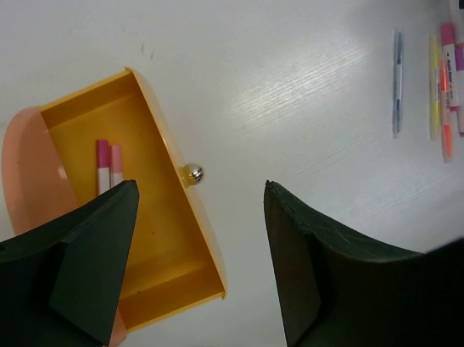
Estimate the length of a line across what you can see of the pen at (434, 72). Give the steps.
Physical size ≈ 14.8 cm
Edges: (434, 34), (434, 140)
Size in pixels = 140 - 34 = 106 px
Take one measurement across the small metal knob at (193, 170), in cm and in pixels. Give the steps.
Physical size ≈ 2.0 cm
Edges: (193, 163), (193, 184)
Size in pixels = 184 - 163 = 21 px
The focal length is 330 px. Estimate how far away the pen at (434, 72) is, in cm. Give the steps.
Depth = focal length · physical size / size in pixels = 330 · 14.8 / 106 = 46.1 cm
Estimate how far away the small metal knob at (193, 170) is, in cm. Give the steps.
Depth = focal length · physical size / size in pixels = 330 · 2.0 / 21 = 31.4 cm
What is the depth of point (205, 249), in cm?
36.0
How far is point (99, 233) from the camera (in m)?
0.10
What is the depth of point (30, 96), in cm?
45.1
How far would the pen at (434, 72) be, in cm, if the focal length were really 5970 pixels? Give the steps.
Depth = focal length · physical size / size in pixels = 5970 · 14.8 / 106 = 833.5 cm
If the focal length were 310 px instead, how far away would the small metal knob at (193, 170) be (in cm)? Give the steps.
Depth = focal length · physical size / size in pixels = 310 · 2.0 / 21 = 29.5 cm
